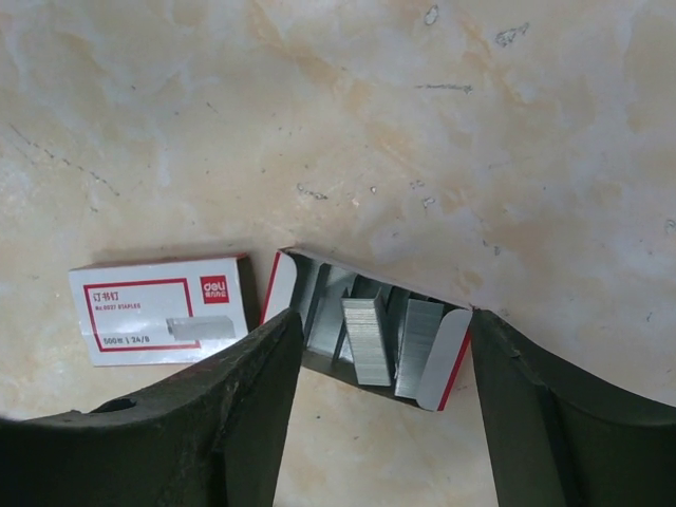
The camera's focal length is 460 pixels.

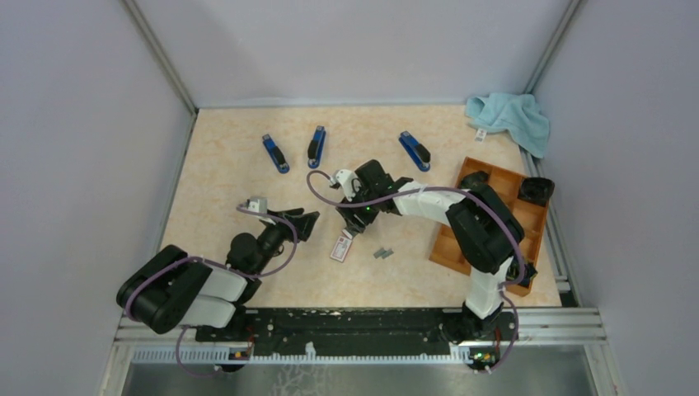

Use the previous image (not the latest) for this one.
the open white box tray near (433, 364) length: 0.071 metres
